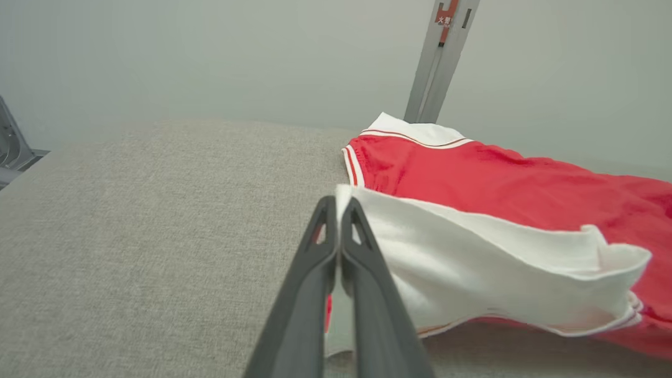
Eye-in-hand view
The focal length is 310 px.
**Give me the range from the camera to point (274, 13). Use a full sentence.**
Point (274, 13) has a depth from the camera of 0.585 m.

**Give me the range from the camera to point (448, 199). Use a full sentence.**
Point (448, 199) has a depth from the camera of 0.296 m.

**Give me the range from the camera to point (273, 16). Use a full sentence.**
Point (273, 16) has a depth from the camera of 0.587 m.

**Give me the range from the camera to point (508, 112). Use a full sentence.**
Point (508, 112) has a depth from the camera of 0.697 m.

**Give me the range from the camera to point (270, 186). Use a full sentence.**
Point (270, 186) has a depth from the camera of 0.294 m.

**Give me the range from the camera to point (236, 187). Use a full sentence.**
Point (236, 187) has a depth from the camera of 0.290 m.

